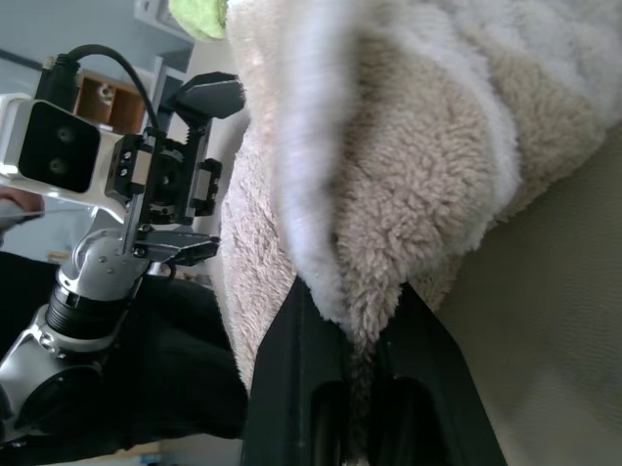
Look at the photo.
**Guess how far the spot at (268, 209) is from the lens. Measure in centimeters.**
10.4 centimeters

**How much distance separates the camera from the spot at (363, 260)? Measure in centimeters.**
6.1 centimeters

**Determine whether the towel near (420, 193) is positioned at a distance of less than 10 centimeters from the camera. Answer yes or no.**
yes

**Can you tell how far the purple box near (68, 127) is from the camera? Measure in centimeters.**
not in view

